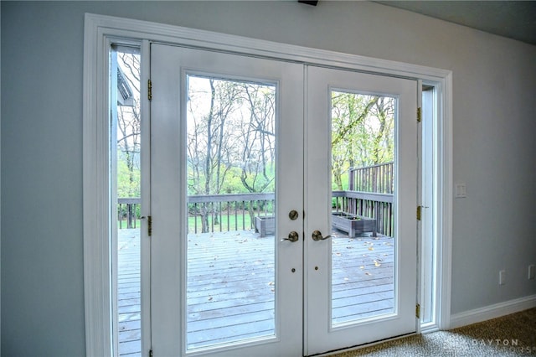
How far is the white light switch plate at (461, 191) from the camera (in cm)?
204.7
